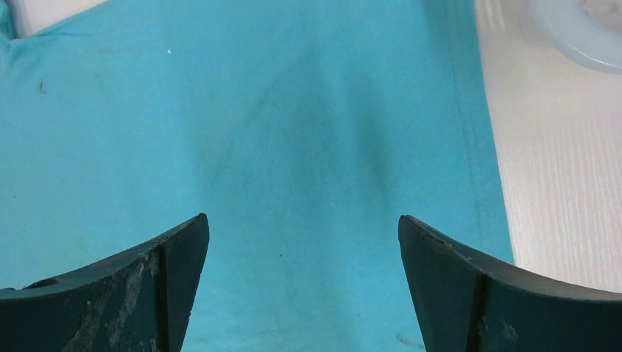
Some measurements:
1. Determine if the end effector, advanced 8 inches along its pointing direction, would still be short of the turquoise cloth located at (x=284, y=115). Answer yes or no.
no
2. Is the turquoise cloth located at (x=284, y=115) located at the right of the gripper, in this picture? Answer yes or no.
no
